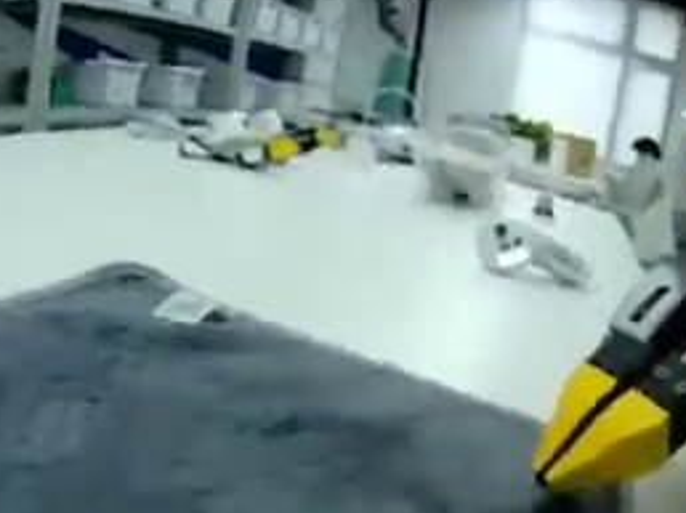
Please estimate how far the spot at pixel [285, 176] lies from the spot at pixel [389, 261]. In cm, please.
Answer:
approximately 44.8 centimetres
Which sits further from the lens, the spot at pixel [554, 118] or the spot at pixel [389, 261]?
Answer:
the spot at pixel [554, 118]
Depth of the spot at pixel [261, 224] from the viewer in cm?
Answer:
approximately 58.3 centimetres
